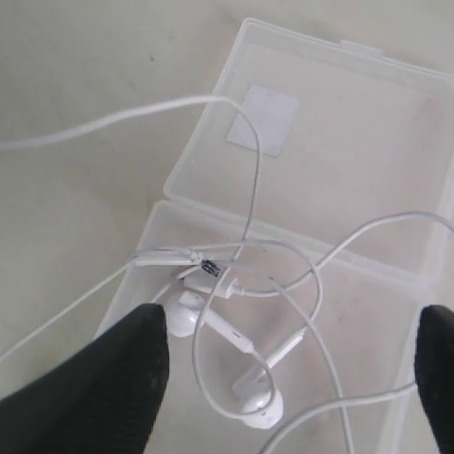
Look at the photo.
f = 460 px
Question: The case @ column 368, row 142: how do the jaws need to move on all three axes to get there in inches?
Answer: right: 1.4 inches, up: 1.1 inches and forward: 4.1 inches

